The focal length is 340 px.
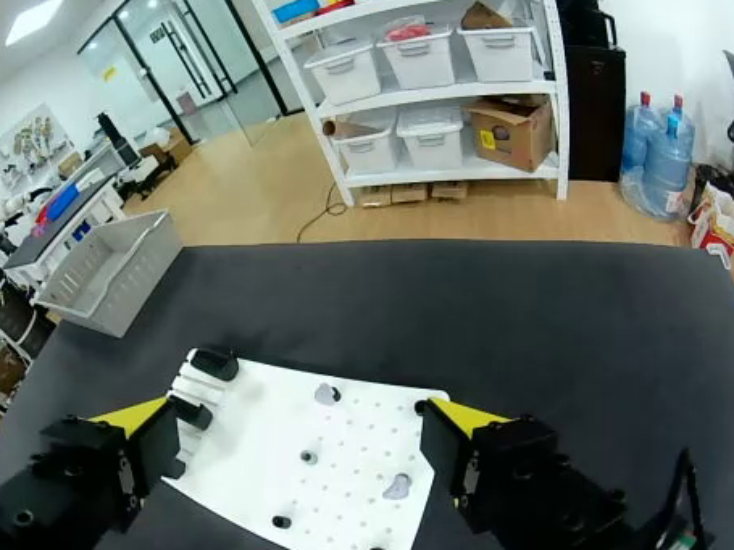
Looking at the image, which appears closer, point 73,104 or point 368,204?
point 368,204

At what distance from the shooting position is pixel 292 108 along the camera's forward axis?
342.2 cm

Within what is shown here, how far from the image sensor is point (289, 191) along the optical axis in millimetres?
2187

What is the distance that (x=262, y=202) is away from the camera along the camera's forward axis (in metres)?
2.200

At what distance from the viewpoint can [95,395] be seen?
14.07 inches

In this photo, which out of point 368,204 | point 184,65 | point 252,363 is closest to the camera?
point 252,363

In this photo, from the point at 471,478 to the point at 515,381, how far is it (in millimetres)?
205

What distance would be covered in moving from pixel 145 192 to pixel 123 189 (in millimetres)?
462

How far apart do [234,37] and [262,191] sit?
6.605 ft

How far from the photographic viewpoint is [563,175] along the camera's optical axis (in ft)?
4.523

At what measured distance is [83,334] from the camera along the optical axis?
473mm

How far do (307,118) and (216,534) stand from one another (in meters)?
3.483

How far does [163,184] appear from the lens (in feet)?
10.652

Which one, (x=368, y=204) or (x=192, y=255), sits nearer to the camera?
(x=192, y=255)

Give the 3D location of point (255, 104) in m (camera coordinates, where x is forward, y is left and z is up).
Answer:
(3.349, 1.180, 1.946)

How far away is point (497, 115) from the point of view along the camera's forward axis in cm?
126.0

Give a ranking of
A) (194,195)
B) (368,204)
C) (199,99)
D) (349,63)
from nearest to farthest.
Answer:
1. (349,63)
2. (368,204)
3. (194,195)
4. (199,99)

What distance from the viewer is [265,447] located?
26.3 cm

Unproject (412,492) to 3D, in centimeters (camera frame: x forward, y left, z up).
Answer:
(21.3, -3.9, -15.8)

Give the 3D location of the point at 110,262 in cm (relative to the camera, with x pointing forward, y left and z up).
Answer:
(63.1, 59.0, 3.5)

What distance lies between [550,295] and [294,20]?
150.5 cm

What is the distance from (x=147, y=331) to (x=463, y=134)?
1.665 meters

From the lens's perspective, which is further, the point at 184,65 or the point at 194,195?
the point at 184,65
